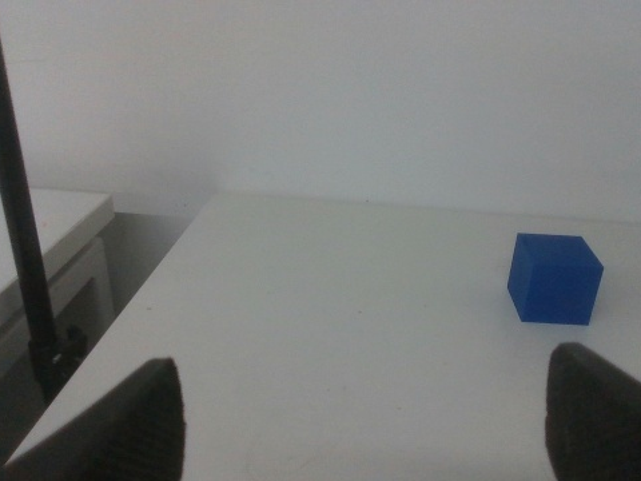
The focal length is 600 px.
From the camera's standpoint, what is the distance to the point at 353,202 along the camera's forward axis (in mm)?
667

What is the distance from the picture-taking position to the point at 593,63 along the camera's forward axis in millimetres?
560

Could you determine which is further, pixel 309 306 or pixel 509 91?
pixel 509 91

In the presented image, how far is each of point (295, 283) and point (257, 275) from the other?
36 mm

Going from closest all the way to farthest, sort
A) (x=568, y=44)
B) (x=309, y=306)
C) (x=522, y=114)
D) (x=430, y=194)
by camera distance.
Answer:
(x=309, y=306) < (x=568, y=44) < (x=522, y=114) < (x=430, y=194)

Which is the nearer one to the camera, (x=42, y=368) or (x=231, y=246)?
(x=42, y=368)

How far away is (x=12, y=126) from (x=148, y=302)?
6.19 inches

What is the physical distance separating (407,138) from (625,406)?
54.9 centimetres

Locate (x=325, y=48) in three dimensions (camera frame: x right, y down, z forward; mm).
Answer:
(5, -186, 588)

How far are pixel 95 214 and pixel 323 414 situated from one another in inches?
14.77

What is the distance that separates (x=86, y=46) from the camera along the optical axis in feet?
2.028

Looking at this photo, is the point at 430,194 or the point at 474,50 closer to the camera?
the point at 474,50

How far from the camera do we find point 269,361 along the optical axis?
41.3 cm

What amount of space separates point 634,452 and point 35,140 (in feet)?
2.309

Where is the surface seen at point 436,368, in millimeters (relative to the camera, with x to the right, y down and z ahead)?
(79, 87, 409)

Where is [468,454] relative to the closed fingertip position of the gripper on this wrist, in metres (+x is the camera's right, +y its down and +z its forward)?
(0.073, 0.090, 0.220)

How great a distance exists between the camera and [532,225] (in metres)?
0.624

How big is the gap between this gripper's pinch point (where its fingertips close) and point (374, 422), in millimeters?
256

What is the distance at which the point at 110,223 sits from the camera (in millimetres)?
717

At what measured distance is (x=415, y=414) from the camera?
1.205 ft

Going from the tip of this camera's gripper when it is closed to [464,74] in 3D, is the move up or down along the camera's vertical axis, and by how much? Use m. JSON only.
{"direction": "up", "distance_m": 0.192}

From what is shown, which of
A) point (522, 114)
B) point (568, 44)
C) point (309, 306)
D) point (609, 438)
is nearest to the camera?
point (609, 438)

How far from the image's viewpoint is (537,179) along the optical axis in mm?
619

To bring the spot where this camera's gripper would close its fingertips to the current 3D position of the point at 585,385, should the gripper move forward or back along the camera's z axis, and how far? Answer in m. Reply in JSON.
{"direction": "back", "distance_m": 0.020}

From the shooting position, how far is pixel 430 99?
597 millimetres

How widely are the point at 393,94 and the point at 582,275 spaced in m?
0.267

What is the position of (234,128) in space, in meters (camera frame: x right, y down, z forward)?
(-0.090, -0.117, 0.641)
